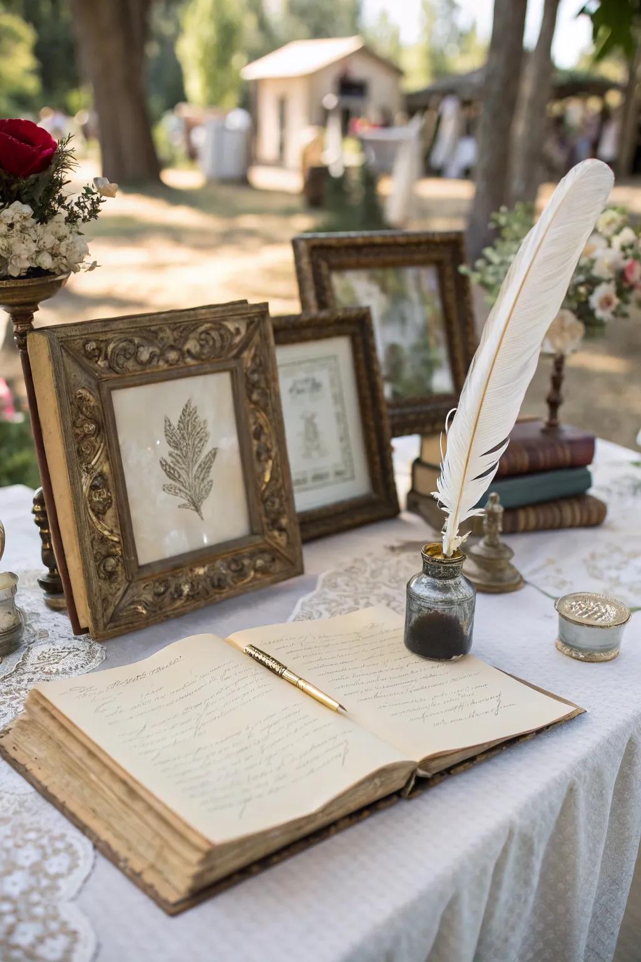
(1) The book page near <220, 736> is how far from the camera?
(a) 1.389 meters
(b) 0.288 meters
(c) 0.487 meters
(d) 0.822 meters
Solution: d
(2) What's the camera's distance to the picture frame glass near <181, 465>?
(a) 1.008 meters
(b) 1.430 meters
Solution: a
(3) Checking: how far is the brass candlestick near <47, 556> from my camera right now?
(a) 0.707 meters
(b) 1.019 meters
(c) 0.340 meters
(d) 0.490 meters
Solution: b
(4) Work out how far the picture frame glass near <181, 465> is from the brown leather book near <521, 517>.
(a) 0.139 meters
(b) 0.218 meters
(c) 0.342 meters
(d) 0.536 meters
Solution: c
(5) Is the camera more than 0.5 meters away from the brown leather book near <521, 517>?
(a) No
(b) Yes
Solution: b
(6) Need depth of the framed botanical sketch near <166, 462> from the camera.
(a) 0.999 meters
(b) 0.477 meters
Solution: a
